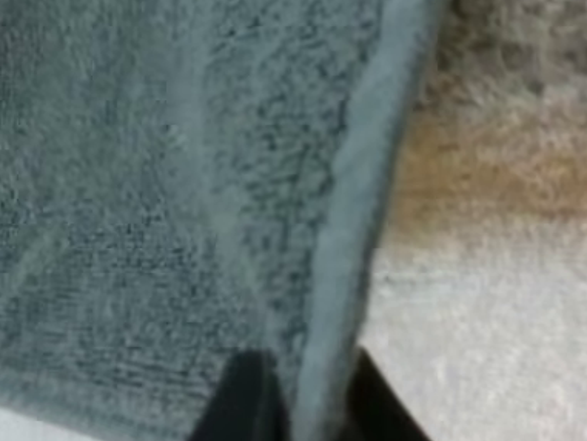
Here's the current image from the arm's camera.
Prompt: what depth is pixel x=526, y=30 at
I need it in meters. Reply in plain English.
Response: Seen from the camera, pixel x=526, y=30 lies at a depth of 0.197 m.

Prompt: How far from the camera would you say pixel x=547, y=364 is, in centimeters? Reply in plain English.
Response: The camera is separated from pixel x=547, y=364 by 21.0 cm.

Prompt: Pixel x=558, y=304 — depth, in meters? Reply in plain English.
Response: Relative to the camera, pixel x=558, y=304 sits at a depth of 0.205 m.

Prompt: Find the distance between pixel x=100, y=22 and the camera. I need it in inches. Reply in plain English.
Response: The camera sees pixel x=100, y=22 at a depth of 10.6 in.

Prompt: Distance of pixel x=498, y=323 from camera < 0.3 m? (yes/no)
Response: Yes

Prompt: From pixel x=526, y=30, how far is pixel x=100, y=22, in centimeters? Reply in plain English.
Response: The estimated distance from pixel x=100, y=22 to pixel x=526, y=30 is 12.8 cm.

